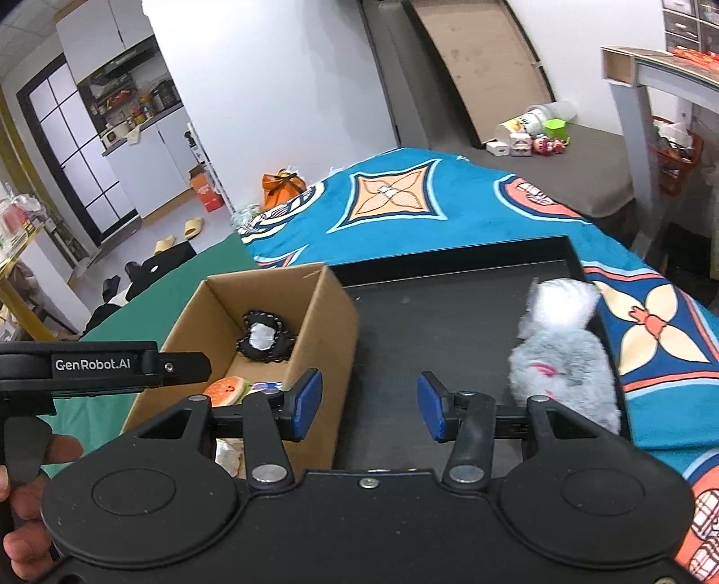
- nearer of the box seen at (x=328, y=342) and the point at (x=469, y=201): The box seen at (x=328, y=342).
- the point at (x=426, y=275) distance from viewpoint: 37.6 centimetres.
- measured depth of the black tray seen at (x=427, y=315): 34.1 centimetres.
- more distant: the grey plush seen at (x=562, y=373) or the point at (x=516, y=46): The point at (x=516, y=46).
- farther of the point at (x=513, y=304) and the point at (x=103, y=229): The point at (x=103, y=229).
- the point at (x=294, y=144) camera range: 144.9 centimetres.
